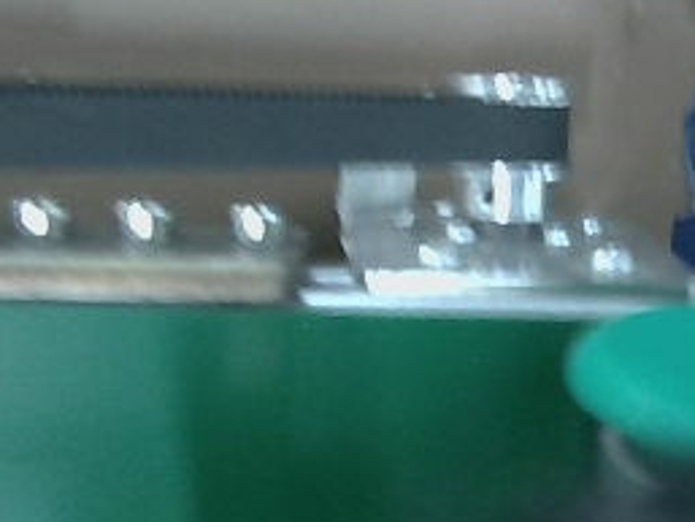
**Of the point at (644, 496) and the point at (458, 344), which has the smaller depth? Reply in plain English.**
That's the point at (644, 496).

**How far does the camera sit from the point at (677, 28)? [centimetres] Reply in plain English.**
22.9 cm or so.

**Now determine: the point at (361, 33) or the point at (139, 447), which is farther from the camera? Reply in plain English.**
The point at (361, 33).

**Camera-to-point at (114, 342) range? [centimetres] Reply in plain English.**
Looks like 16.7 cm.

